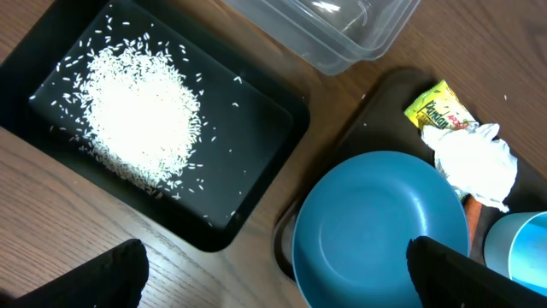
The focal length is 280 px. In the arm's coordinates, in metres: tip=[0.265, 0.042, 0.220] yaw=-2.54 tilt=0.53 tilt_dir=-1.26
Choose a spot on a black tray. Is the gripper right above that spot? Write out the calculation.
Black tray: pixel (259, 128)
Spot straight below the gripper: (240, 193)
Gap right in the picture ≈ 0.021 m
Gap up in the picture ≈ 0.074 m
Picture right, in the arm's axes = (cos(yaw), sin(yaw)) = (cos(-2.54), sin(-2.54)) = (-0.824, -0.566)
Picture up, in the arm's axes = (-sin(yaw), cos(yaw)) = (0.566, -0.824)
Move = gap right × picture right + gap up × picture up = 0.021 × (-0.824, -0.566) + 0.074 × (0.566, -0.824) = (0.025, -0.073) m
Target = tip + move = (0.265, 0.042) + (0.025, -0.073) = (0.290, -0.031) m
Distance to move = √(0.025² + (-0.073)²) = 0.077 m
Lined up (within 0.02 m)? 0.077 ≥ 0.02, so no
